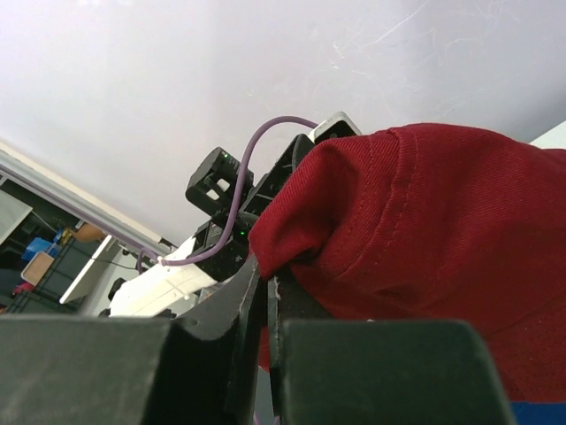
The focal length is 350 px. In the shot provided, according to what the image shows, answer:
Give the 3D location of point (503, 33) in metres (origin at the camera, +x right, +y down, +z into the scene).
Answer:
(0.365, -0.305, 0.567)

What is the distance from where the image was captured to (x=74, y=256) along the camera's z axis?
2.398m

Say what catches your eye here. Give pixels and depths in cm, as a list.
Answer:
- cloth (425, 231): 12.4 cm

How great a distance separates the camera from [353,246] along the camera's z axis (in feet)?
0.397

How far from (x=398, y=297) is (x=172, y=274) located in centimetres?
39.8

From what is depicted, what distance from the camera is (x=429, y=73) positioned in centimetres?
61.3

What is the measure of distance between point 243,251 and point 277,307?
359mm

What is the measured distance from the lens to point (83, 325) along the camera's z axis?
1.28 inches

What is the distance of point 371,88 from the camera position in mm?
635

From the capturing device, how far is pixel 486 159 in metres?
0.131

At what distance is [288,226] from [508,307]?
0.094 meters

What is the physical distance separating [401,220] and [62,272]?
271.8 cm

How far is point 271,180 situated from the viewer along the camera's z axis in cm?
33.0

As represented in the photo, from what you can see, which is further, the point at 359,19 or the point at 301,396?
the point at 359,19

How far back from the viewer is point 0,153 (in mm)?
768

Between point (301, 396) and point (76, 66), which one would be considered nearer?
point (301, 396)

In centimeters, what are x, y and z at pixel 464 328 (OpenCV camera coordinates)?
(1.8, 1.1, 3.3)

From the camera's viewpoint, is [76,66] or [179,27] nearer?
[179,27]
